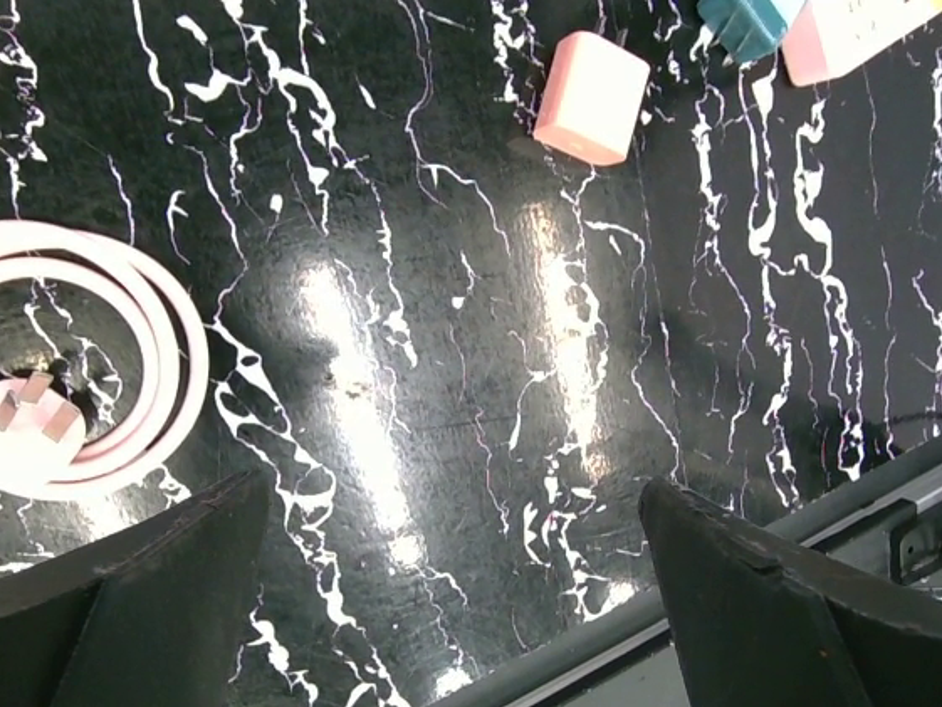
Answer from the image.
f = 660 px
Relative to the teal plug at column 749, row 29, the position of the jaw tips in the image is lower.
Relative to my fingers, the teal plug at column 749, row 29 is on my right.
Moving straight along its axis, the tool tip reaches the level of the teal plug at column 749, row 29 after 26.6cm.
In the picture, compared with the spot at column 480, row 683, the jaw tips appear higher.
